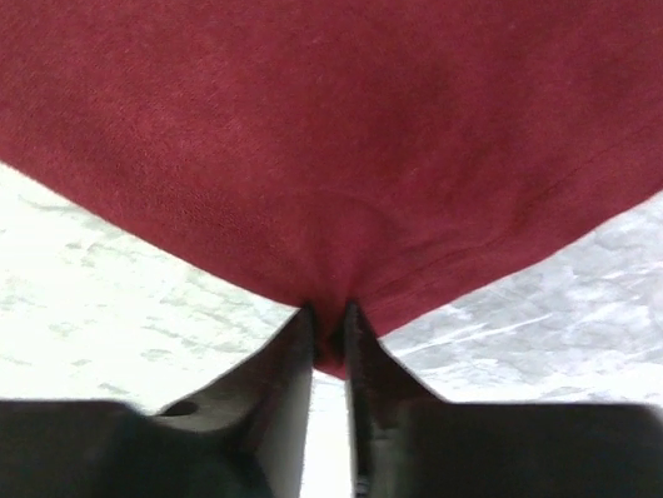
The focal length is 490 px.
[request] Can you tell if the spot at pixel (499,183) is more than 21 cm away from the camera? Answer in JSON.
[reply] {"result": false}
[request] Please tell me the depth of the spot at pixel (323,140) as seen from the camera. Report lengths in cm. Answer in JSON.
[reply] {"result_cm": 10.8}
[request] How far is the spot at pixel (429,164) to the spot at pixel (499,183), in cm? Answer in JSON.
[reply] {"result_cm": 1.9}
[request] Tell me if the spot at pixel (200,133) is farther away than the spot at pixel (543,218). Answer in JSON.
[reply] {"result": false}
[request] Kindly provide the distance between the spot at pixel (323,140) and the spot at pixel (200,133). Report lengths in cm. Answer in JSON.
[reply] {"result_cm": 2.6}
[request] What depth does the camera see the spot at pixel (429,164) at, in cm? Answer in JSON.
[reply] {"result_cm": 11.2}
